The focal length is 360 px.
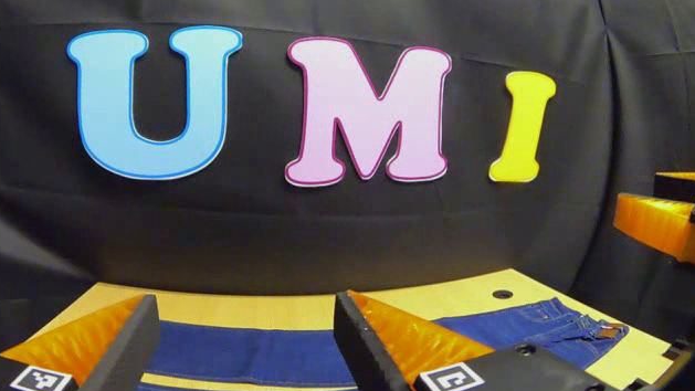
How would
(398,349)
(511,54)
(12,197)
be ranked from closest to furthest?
(398,349) → (12,197) → (511,54)

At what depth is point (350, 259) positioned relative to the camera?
28.85 inches

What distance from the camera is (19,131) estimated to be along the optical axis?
436mm

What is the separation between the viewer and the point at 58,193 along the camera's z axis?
0.489 m

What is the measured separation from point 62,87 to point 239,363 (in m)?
0.621

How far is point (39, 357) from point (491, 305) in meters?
0.838

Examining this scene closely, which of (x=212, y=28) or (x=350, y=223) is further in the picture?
(x=350, y=223)

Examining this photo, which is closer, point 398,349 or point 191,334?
point 398,349

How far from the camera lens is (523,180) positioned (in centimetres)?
82.5

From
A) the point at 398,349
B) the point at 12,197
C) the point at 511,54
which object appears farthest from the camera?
the point at 511,54

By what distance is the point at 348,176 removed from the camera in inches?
26.26

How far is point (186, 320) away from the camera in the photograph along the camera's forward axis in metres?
0.597

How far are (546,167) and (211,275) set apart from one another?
0.863 meters

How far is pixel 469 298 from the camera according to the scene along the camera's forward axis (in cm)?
78.8

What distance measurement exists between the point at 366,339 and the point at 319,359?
19.34 inches

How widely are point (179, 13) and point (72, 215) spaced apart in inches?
18.88

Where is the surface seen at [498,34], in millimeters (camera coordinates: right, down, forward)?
(385, -392, 704)

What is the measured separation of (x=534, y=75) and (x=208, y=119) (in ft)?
2.561

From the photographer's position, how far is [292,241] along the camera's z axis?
2.209 feet

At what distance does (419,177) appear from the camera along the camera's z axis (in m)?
0.700

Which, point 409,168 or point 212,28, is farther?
point 409,168

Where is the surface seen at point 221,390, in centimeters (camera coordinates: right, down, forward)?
(-15.0, 33.0, 42.0)

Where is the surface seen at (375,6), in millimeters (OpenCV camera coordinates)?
(76, -407, 599)
